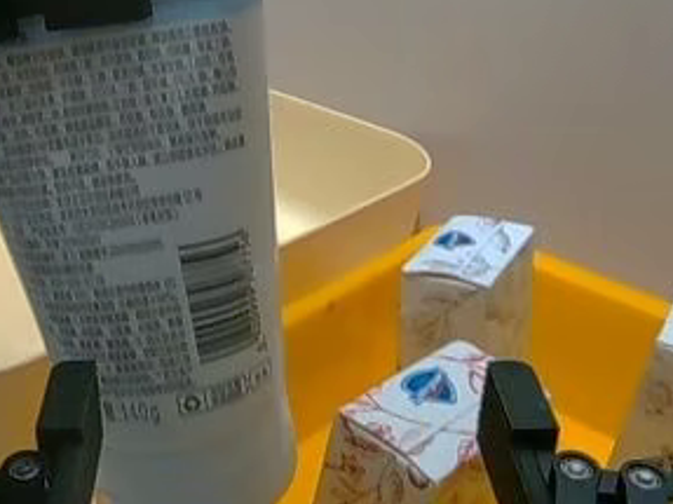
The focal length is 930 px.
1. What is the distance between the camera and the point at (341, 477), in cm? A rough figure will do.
Approximately 27 cm.
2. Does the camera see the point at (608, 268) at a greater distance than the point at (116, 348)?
yep
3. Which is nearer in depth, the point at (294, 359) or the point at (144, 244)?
The point at (144, 244) is closer.
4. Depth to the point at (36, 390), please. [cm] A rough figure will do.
Depth: 32 cm.
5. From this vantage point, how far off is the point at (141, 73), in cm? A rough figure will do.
16 cm or so.
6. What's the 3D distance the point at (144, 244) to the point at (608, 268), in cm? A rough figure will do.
About 37 cm, straight-line.
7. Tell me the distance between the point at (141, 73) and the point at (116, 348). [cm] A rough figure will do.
Roughly 6 cm in a straight line.
